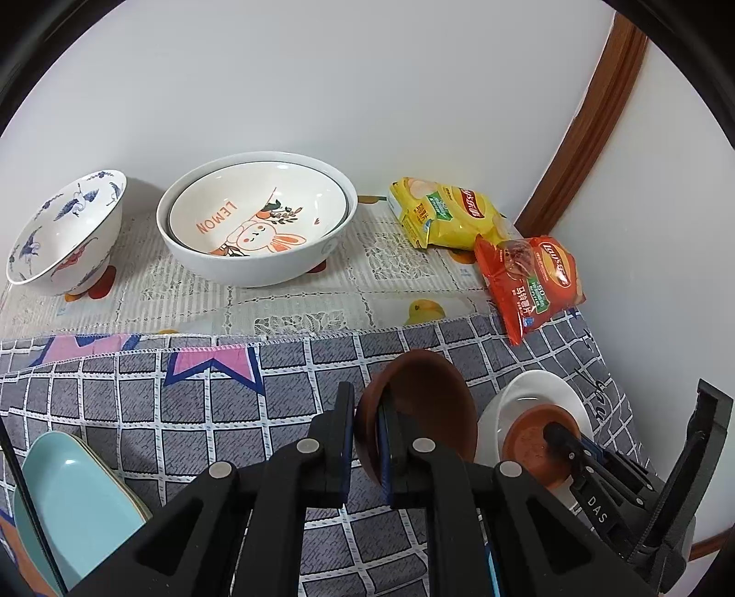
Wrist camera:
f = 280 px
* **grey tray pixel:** not visible
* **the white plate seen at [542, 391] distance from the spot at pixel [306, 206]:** 12.1 inches
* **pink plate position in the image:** no pink plate in view
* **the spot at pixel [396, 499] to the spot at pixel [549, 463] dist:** 6.9 inches
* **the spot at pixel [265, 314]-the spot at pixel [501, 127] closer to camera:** the spot at pixel [265, 314]
